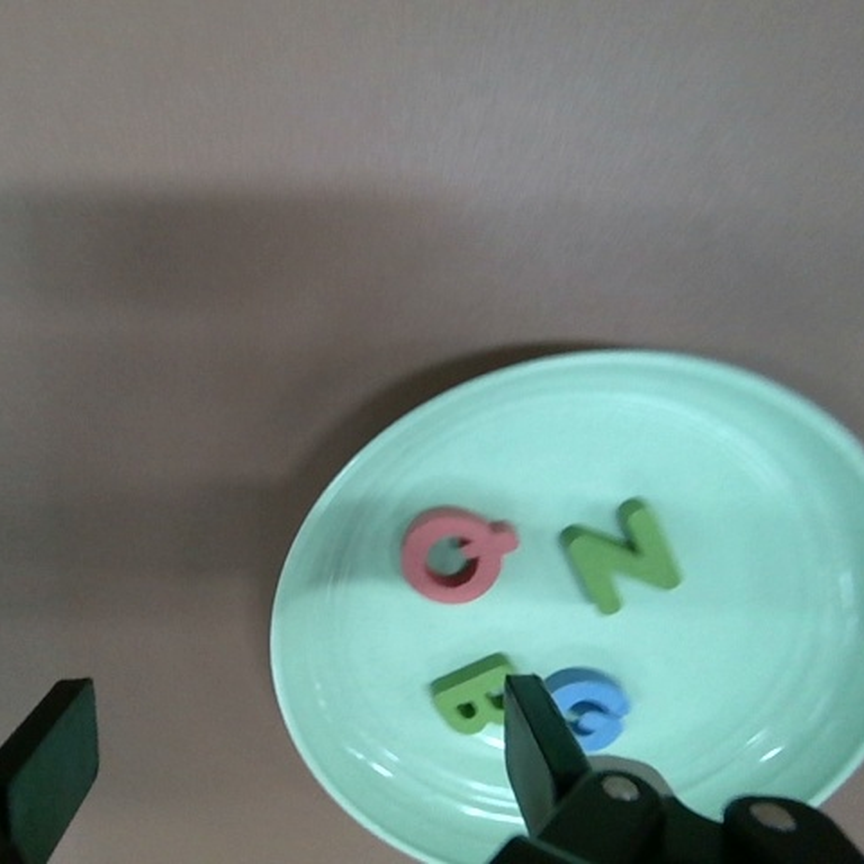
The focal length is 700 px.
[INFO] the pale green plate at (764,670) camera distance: 23.9 cm
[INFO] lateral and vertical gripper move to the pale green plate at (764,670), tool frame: 15.6 cm to the right; 3.0 cm down
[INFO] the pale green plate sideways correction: 15.6 cm to the right
